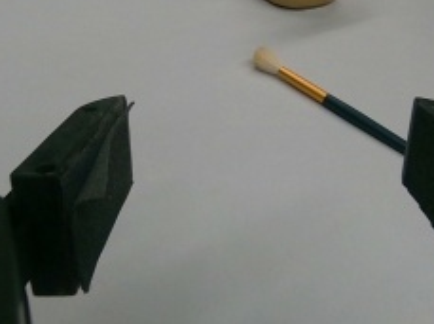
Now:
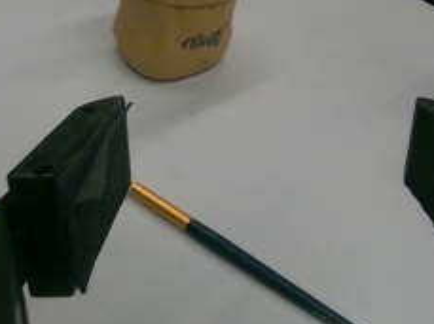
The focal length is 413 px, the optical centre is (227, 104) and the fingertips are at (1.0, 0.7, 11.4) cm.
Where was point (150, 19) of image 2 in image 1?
out of view
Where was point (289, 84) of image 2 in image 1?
[395, 22]
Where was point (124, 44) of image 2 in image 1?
out of view
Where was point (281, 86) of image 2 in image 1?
[388, 23]
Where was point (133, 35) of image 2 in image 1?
out of view
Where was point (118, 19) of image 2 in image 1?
out of view
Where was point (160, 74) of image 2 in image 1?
[288, 2]
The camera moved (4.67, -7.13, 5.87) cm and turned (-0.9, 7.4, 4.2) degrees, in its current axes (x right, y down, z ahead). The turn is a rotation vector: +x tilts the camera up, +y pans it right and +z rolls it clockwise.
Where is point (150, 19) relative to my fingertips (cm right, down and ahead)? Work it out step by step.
Match in image 1: out of view, so can't triangulate
Depth by eye ≈ 26.2 cm
Right of the camera = (x − centre x) × depth ÷ focal length = (150 − 227) × 26.2 ÷ 413 = -4.9 cm
Down from the camera = (y − centre y) × depth ÷ focal length = (19 − 104) × 26.2 ÷ 413 = -5.4 cm
Offset = (right, down, depth) − fingertips = (-4.9, -5.4, 26.2) − (1.0, 0.7, 11.4) = (-5.9, -6.1, 14.8) cm
Between the fingers? no
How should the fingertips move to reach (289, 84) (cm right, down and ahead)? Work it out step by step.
Match in image 1: (395, 22)
Lens distortion: small
Without the rotation = (395, 22) rotated by (0.9, -7.4, -4.2) degrees = (330, 9)
Disparity in y = 9 − 84 = -75 px
Pixels from centre = 9 − 104 = -95 px
Depth = (focal length × move down − pixels from centre × move ahead) ÷ disparity = (413 × (-7.13) − (-95) × 5.87) ÷ (-75) = (-2944.69 − (-557.65)) ÷ (-75) = -2387.04 ÷ (-75) = 31.8 cm
Right of the camera = (x − centre x) × depth ÷ focal length = (289 − 227) × 31.8 ÷ 413 = 4.8 cm
Down from the camera = (y − centre y) × depth ÷ focal length = (84 − 104) × 31.8 ÷ 413 = -1.5 cm
Offset = (right, down, depth) − fingertips = (4.8, -1.5, 31.8) − (1.0, 0.7, 11.4) = (3.8, -2.2, 20.4) cm
Between the fingers? no
